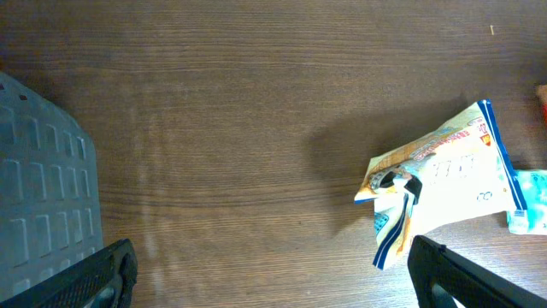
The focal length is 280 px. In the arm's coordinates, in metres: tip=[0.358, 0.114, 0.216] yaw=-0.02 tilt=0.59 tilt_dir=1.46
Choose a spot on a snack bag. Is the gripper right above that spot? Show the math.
Snack bag: pixel (439, 182)
Spot straight below the gripper: (260, 210)
Error right in the image: about 0.192 m
Error up in the image: about 0.033 m
Image right, in the arm's axes = (cos(yaw), sin(yaw)) = (cos(-0.02), sin(-0.02)) = (1.000, -0.020)
Image up, in the arm's axes = (-sin(yaw), cos(yaw)) = (0.020, 1.000)
Move = error right * image right + error up * image up = 0.192 * (1.000, -0.020) + 0.033 * (0.020, 1.000) = (0.193, 0.029) m
New position = tip + move = (0.358, 0.114) + (0.193, 0.029) = (0.551, 0.143) m
Distance to move = sqrt(0.193^2 + 0.029^2) = 0.195 m
Lined up (within 0.02 m)? 0.195 >= 0.02, so no
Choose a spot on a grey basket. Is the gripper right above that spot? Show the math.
Grey basket: pixel (49, 213)
Spot straight below the gripper: (260, 210)
Error right in the image: about -0.166 m
Error up in the image: about 0.002 m
Image right, in the arm's axes = (cos(yaw), sin(yaw)) = (cos(-0.02), sin(-0.02)) = (1.000, -0.020)
Image up, in the arm's axes = (-sin(yaw), cos(yaw)) = (0.020, 1.000)
Move = error right * image right + error up * image up = -0.166 * (1.000, -0.020) + 0.002 * (0.020, 1.000) = (-0.166, 0.005) m
New position = tip + move = (0.358, 0.114) + (-0.166, 0.005) = (0.192, 0.119) m
Distance to move = sqrt((-0.166)^2 + 0.005^2) = 0.166 m
Lined up (within 0.02 m)? 0.166 >= 0.02, so no
